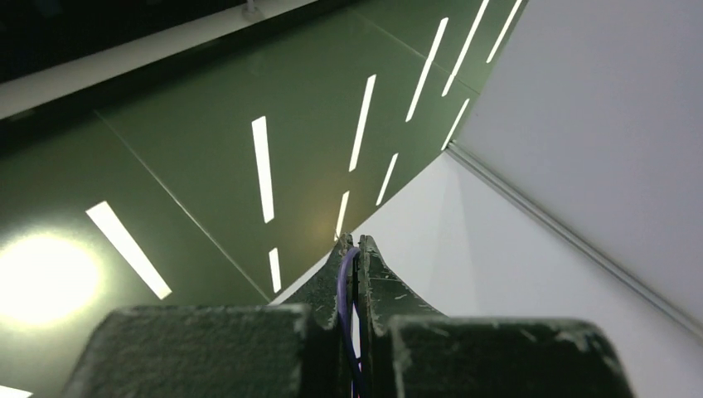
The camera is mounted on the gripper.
Pixel <113, 134> is how far from the camera?
A) 10391 mm
B) 1245 mm
C) 5122 mm
D) 2525 mm
B)

Which is the more faraway one, pixel <437, 264> or pixel <18, 105>?
A) pixel <18, 105>
B) pixel <437, 264>
A)

Give me the depth of pixel <134, 271>.
A) 1021 mm
B) 1588 mm
A)

I need to know which of pixel <482, 143> and pixel <277, 180> is farther from the camera.
A) pixel <277, 180>
B) pixel <482, 143>
A)

How far from the camera would you say pixel <172, 222> is?
A) 2018 mm
B) 617 mm
C) 3650 mm
D) 1116 mm
D)

Let me check the distance from pixel <437, 264> to pixel <277, 180>.
A) 1351 mm
B) 2731 mm
C) 669 mm
C)

